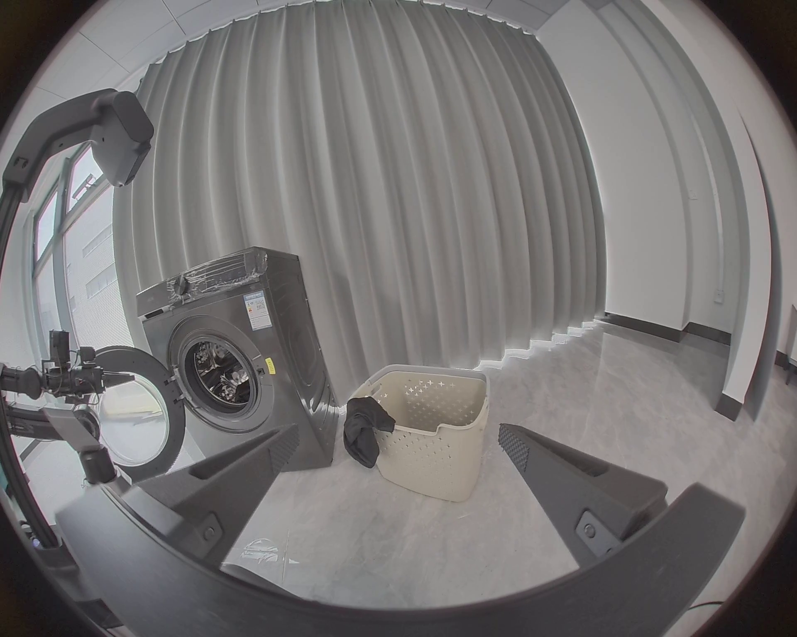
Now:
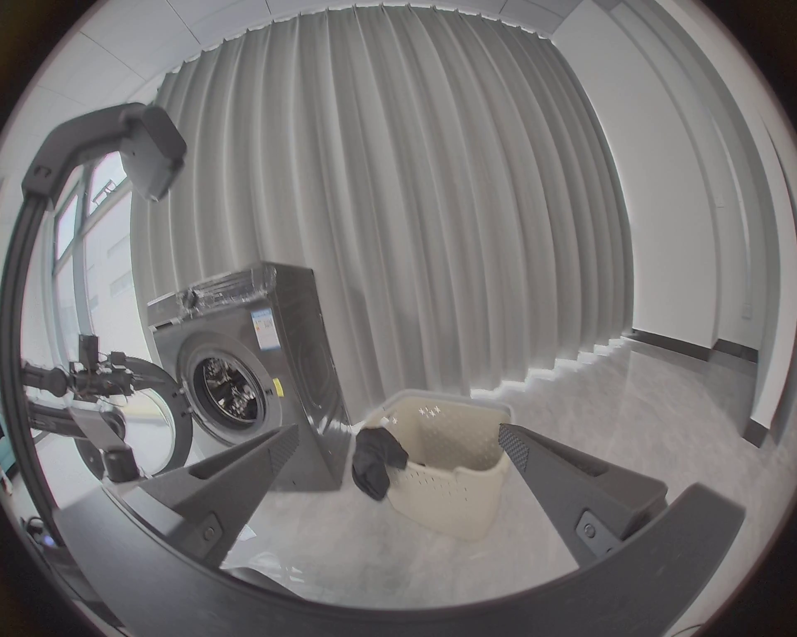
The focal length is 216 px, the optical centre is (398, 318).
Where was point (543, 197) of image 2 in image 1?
[517, 187]
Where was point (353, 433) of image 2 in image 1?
[340, 413]
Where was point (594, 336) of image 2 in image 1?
[567, 319]
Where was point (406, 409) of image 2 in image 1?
[391, 382]
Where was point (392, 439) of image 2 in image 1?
[379, 408]
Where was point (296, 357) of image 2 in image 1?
[287, 338]
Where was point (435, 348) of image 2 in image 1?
[415, 329]
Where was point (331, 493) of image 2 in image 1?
[323, 469]
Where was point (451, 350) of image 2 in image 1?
[431, 331]
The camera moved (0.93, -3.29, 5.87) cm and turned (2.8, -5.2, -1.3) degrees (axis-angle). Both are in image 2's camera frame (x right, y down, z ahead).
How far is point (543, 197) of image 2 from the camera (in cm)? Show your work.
In image 1: (517, 187)
Lens distortion: too large to triangulate
Estimated depth ≈ 95.4 cm
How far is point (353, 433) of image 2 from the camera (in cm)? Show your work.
In image 1: (340, 413)
Lens distortion: too large to triangulate
Estimated depth ≈ 101.1 cm
